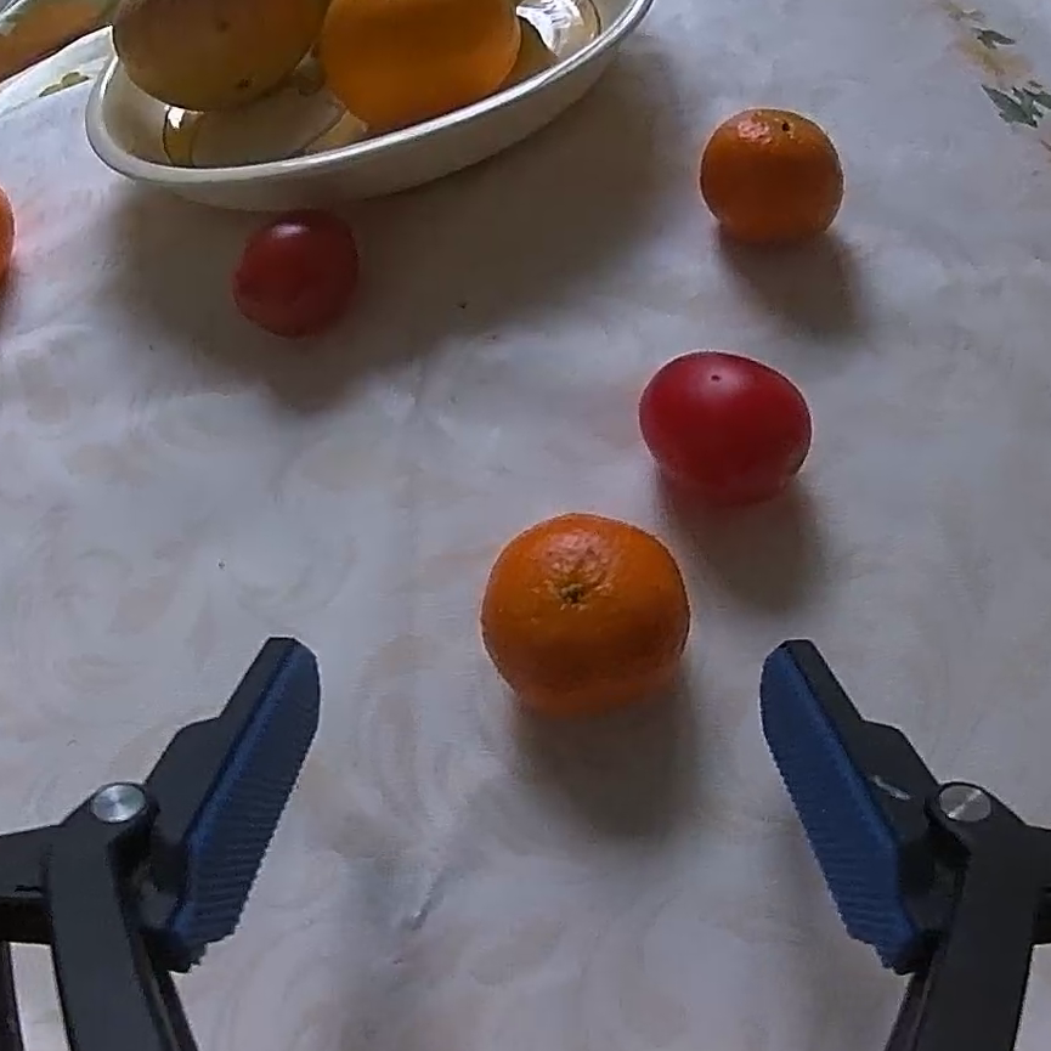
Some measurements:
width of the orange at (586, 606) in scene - 1.4 inches
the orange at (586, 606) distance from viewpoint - 4.6 inches
